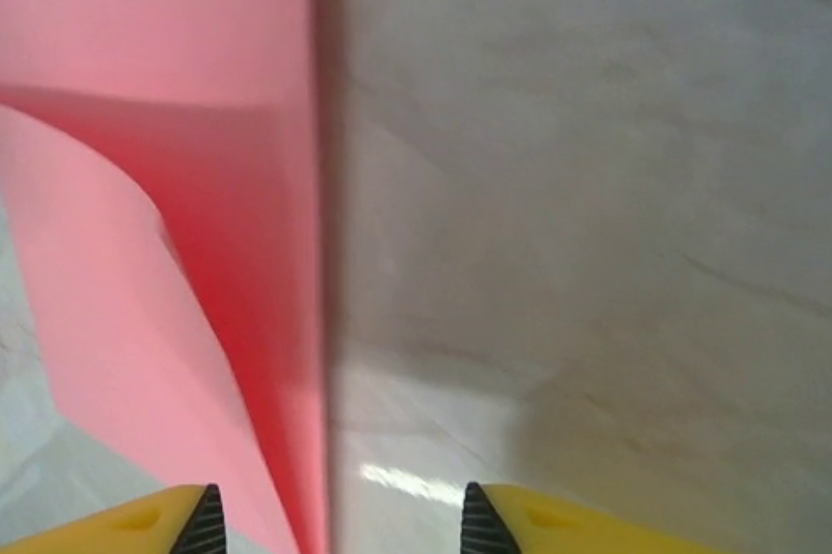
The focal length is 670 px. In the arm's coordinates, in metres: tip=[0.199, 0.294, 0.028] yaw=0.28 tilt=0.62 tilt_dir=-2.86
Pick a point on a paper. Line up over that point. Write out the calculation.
Paper: at (281, 366)
Spot straight below the gripper: (413, 438)
Gap right in the image ≈ -0.027 m
Gap up in the image ≈ 0.003 m
Image right, in the arm's axes = (cos(yaw), sin(yaw)) = (cos(0.28), sin(0.28)) = (0.961, 0.276)
Image up, in the arm's axes = (-sin(yaw), cos(yaw)) = (-0.276, 0.961)
Move = gap right · image right + gap up · image up = -0.027 · (0.961, 0.276) + 0.003 · (-0.276, 0.961) = (-0.027, -0.005) m
Target = tip + move = (0.199, 0.294) + (-0.027, -0.005) = (0.172, 0.289) m
Distance to move = √((-0.027)² + (-0.005)²) = 0.027 m
Already lined up (within 0.02 m)? 0.027 ≥ 0.02, so no
